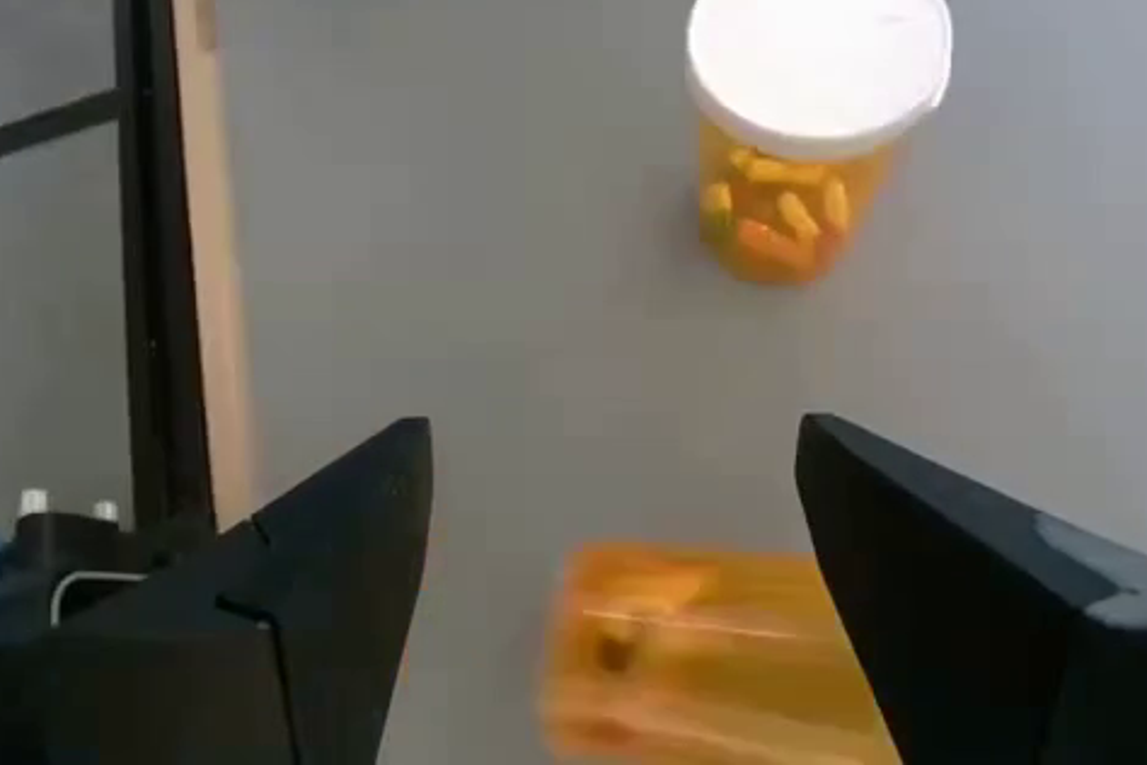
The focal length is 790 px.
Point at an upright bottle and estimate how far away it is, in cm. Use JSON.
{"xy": [811, 88], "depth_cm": 12.7}
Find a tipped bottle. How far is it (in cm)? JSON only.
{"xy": [698, 657], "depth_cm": 13.6}
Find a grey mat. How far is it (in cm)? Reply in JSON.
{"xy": [516, 303], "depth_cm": 19.2}
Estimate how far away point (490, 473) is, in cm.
17.8
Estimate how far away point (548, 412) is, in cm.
18.1
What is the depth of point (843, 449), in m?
0.092
